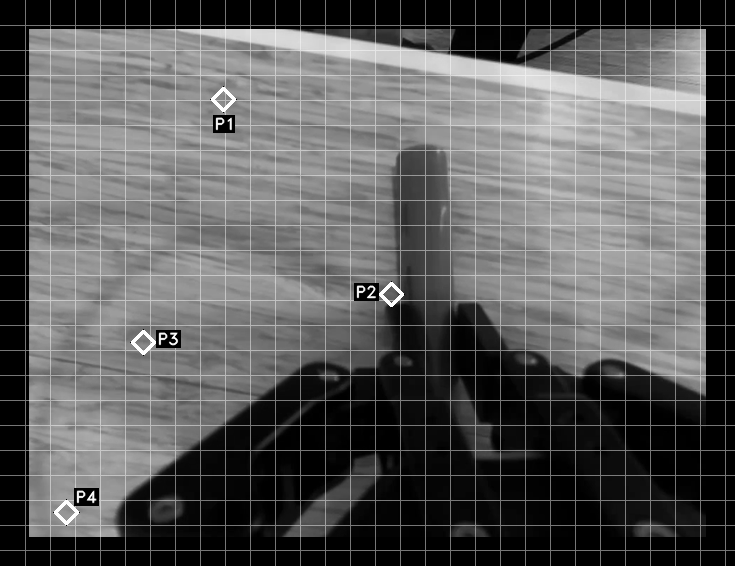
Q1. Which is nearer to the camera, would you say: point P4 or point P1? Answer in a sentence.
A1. Of point P4 and point P1, the lower depth value goes to point P4.

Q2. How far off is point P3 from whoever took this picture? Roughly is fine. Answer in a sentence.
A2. The distance between the lens and point P3 is 175 millimetres.

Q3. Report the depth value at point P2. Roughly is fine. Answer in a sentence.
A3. From the lens, point P2 is about 184 millimetres away.

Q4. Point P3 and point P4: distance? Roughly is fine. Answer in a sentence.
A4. The distance separating point P3 and point P4 is roughly 58 millimetres.

